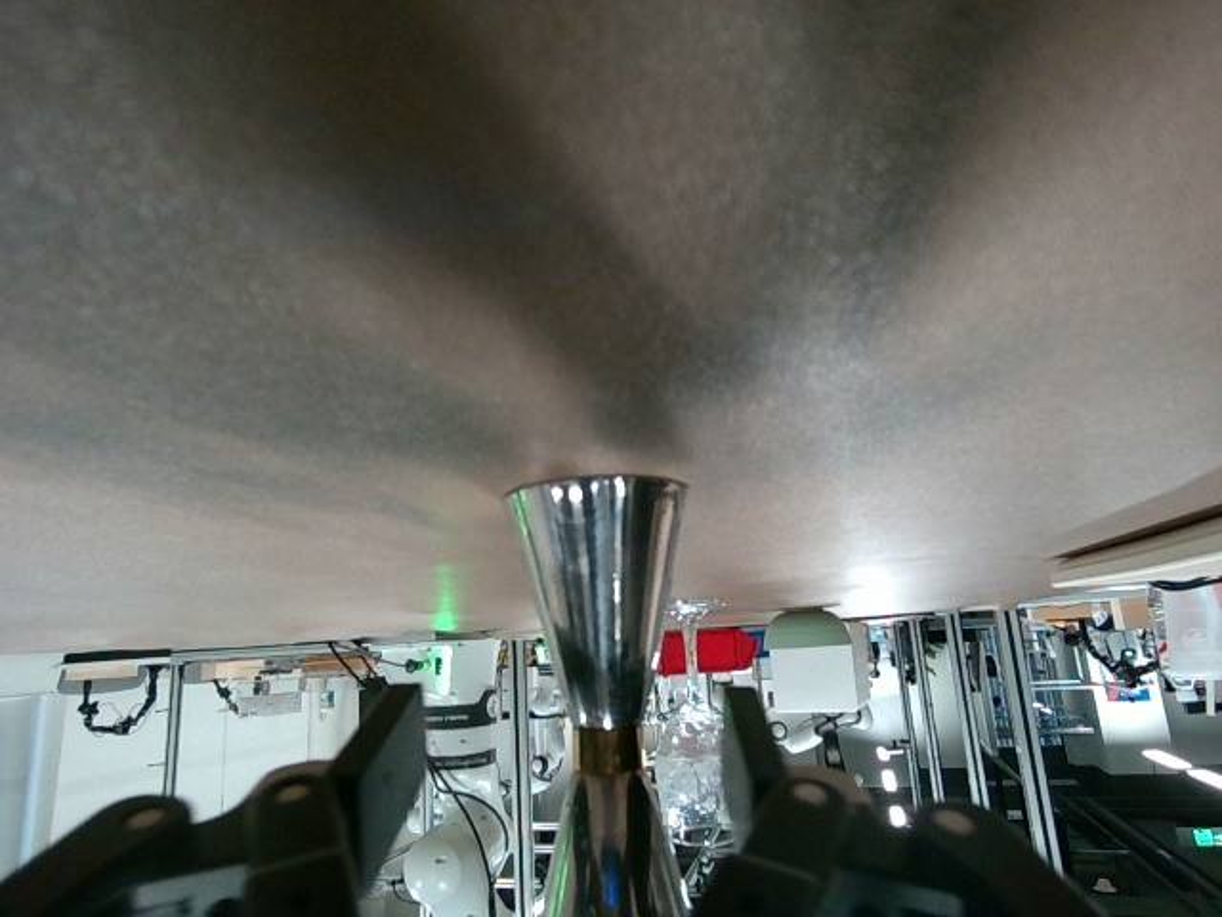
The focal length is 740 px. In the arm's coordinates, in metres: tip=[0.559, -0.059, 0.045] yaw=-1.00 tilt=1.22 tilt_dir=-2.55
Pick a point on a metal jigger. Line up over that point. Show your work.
Metal jigger: pixel (600, 535)
Spot straight below the gripper: (555, 512)
Gap right in the image ≈ 0.011 m
Gap up in the image ≈ 0.030 m, after correcting for the viewing angle (in raw pixels, the point is below the landing spot)
Image right, in the arm's axes = (cos(yaw), sin(yaw)) = (cos(-1.00), sin(-1.00)) = (0.540, -0.841)
Image up, in the arm's axes = (-sin(yaw), cos(yaw)) = (0.841, 0.540)
Move = gap right · image right + gap up · image up = 0.011 · (0.540, -0.841) + 0.030 · (0.841, 0.540) = (0.031, 0.007) m
Target = tip + move = (0.559, -0.059) + (0.031, 0.007) = (0.590, -0.052) m
Distance to move = √(0.031² + 0.007²) = 0.032 m
Lined up before the move (within 0.02 m)? 0.032 ≥ 0.02, so no
